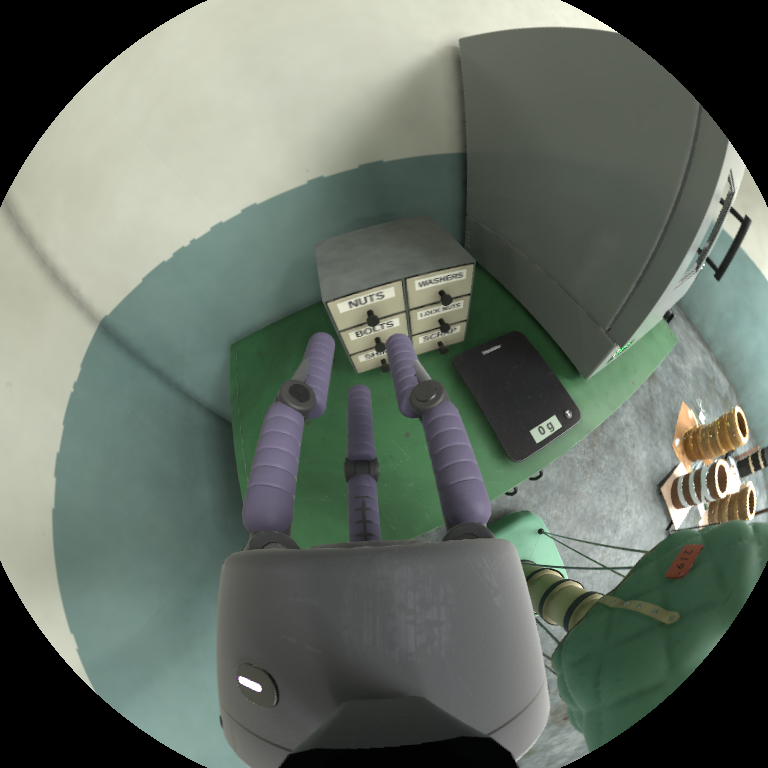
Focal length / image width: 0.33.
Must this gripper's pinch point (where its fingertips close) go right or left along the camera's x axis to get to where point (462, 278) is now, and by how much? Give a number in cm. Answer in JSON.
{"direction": "right", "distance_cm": 12.7}

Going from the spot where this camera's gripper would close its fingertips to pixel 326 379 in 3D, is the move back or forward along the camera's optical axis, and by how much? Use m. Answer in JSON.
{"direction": "back", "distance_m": 0.028}

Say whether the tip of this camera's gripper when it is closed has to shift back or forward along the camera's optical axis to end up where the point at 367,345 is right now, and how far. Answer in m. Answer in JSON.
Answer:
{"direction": "forward", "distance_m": 0.287}

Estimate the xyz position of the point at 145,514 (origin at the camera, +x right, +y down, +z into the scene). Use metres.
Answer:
(-0.505, 0.276, 0.318)

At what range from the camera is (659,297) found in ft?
0.57

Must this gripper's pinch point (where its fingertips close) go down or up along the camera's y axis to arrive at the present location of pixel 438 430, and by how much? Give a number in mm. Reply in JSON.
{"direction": "down", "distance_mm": 19}

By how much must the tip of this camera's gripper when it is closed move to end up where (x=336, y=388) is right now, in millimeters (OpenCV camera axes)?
(-77, 13, 344)

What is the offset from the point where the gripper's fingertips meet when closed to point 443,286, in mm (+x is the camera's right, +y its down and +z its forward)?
(99, -138, 218)

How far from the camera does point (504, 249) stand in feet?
1.48

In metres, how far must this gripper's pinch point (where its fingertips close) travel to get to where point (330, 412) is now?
0.34

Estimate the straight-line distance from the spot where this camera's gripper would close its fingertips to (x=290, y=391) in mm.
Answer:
52

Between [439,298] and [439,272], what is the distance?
5.0 centimetres

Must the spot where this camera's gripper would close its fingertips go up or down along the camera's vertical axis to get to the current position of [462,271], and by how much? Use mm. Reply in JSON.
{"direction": "up", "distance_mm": 156}

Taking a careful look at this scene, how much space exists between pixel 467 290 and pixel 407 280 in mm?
107

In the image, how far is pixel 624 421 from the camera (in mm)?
1104

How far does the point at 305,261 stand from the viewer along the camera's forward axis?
50.3cm

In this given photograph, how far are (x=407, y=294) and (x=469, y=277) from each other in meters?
0.10

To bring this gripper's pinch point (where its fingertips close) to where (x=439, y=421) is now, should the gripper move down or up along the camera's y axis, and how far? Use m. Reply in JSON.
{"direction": "down", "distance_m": 0.017}

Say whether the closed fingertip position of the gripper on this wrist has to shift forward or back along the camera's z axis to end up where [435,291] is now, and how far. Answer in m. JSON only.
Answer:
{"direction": "forward", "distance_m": 0.223}

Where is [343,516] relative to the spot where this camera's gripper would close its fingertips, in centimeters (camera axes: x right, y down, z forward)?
(-5.1, 21.2, 22.9)
